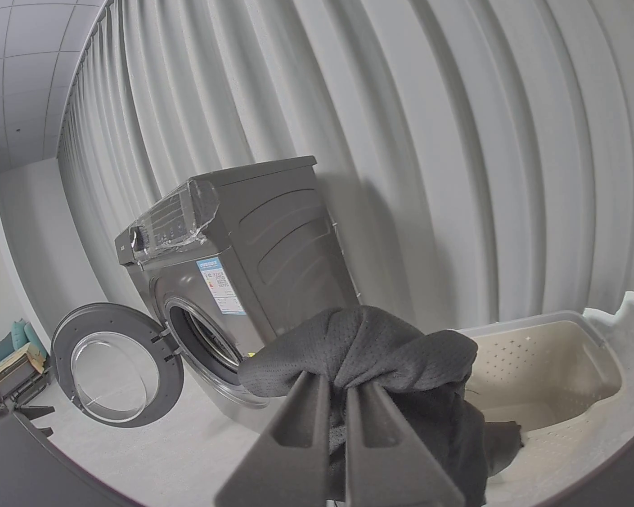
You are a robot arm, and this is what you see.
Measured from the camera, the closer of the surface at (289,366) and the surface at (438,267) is the surface at (289,366).
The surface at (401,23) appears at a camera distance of 18.3 inches.
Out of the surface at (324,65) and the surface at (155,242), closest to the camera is the surface at (155,242).
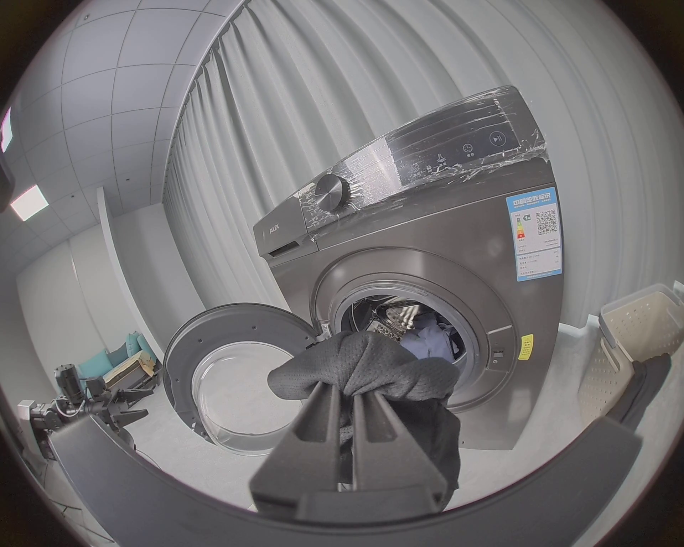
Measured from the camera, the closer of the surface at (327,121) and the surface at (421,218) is the surface at (421,218).
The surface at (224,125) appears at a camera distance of 40.2 inches.
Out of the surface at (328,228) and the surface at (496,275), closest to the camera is the surface at (496,275).
